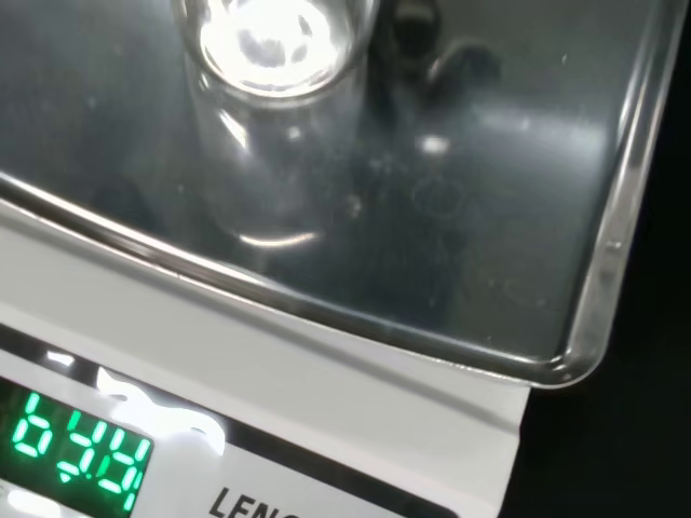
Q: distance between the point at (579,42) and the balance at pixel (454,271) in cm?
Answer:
7.6 centimeters.
